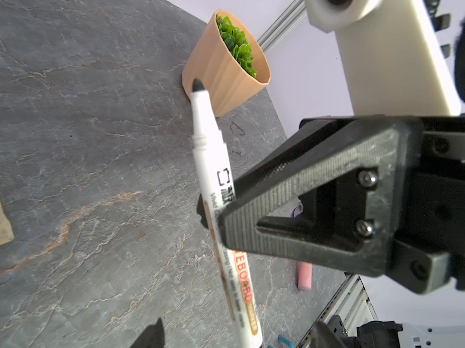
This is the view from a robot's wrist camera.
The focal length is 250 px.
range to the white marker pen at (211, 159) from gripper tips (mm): 66
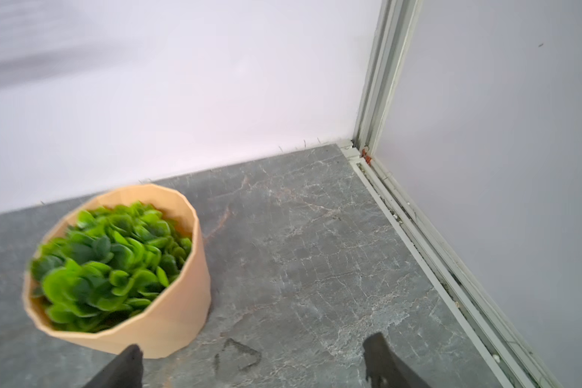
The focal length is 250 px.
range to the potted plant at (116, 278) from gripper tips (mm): 137
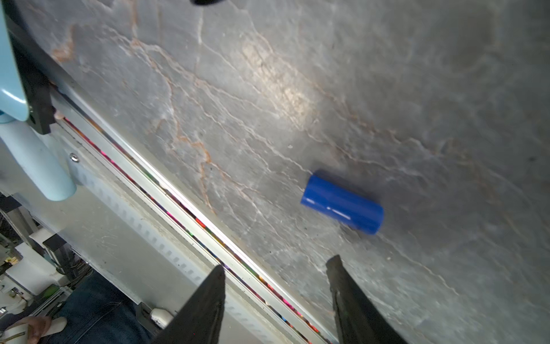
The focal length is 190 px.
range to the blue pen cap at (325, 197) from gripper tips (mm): 44
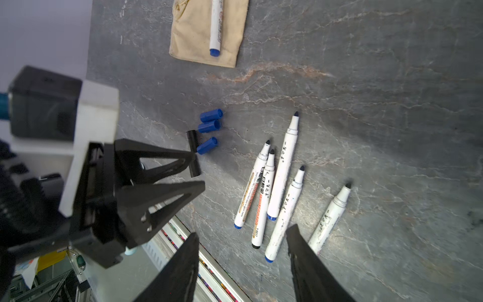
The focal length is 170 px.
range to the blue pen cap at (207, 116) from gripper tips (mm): 184
